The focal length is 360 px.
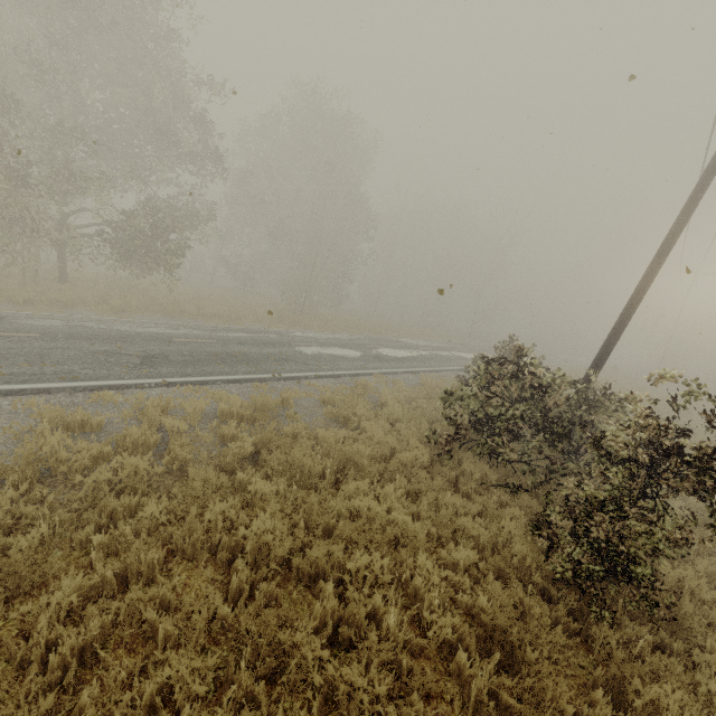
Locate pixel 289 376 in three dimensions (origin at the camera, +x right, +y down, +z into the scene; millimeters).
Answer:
(-2233, 599, 11617)

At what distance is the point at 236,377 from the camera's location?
1034 cm

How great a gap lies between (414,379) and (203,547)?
1195cm

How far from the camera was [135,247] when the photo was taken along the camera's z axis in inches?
656

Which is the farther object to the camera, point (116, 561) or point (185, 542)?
point (185, 542)

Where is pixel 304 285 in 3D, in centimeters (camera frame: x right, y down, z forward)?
(-403, -547, 2714)

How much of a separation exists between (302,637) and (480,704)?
72.2 inches

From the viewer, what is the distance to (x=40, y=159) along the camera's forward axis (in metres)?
14.1

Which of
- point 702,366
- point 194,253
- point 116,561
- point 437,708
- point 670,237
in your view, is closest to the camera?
point 437,708

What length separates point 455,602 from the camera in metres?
4.56

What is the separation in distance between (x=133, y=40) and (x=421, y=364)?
19298 mm

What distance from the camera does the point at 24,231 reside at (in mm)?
14438

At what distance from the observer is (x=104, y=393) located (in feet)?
24.4

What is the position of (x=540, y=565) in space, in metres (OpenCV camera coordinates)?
(2.59, 2.94, 5.07)

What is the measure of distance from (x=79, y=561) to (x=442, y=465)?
6.32m

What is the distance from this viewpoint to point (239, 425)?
7.58 m

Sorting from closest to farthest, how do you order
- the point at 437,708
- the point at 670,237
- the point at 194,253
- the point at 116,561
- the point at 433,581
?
the point at 437,708, the point at 116,561, the point at 433,581, the point at 670,237, the point at 194,253

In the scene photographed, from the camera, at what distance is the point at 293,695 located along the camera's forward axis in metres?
3.25

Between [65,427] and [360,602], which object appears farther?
[65,427]

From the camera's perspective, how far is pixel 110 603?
344 centimetres

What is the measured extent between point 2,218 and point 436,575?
19.1 metres

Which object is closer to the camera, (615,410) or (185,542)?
(185,542)
